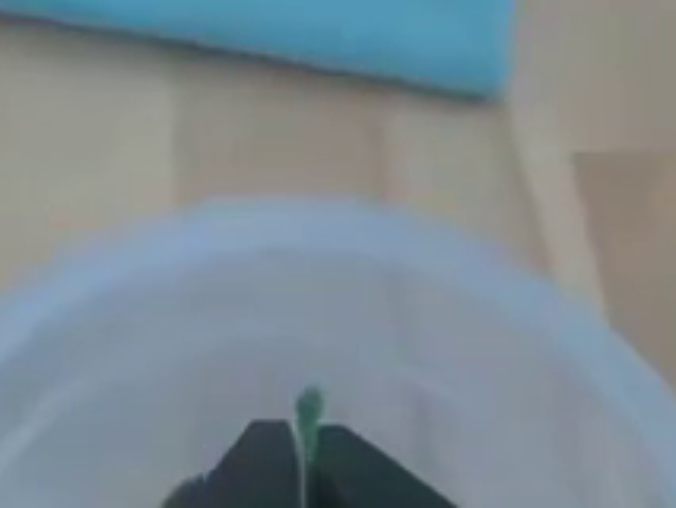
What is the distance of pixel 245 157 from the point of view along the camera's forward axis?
22.1 cm

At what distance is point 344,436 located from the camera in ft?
0.34

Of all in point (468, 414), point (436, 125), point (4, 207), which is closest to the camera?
point (468, 414)

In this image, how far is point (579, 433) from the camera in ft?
0.54

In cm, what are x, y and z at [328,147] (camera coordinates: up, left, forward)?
(2.3, 0.3, 22.6)

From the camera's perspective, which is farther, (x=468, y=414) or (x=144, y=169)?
(x=144, y=169)

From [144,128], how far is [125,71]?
0.050 feet

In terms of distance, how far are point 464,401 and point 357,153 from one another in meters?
0.08

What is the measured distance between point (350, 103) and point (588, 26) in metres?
0.06

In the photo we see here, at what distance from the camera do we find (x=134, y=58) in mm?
226

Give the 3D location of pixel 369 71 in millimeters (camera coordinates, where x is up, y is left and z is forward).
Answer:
(40, -6, 235)

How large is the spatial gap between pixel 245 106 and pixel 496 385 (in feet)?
0.31

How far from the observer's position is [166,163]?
216 mm

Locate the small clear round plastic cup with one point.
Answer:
[490, 401]

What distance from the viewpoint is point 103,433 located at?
153 millimetres

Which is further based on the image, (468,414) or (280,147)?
(280,147)

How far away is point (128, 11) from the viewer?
22.3cm

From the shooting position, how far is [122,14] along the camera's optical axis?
223mm
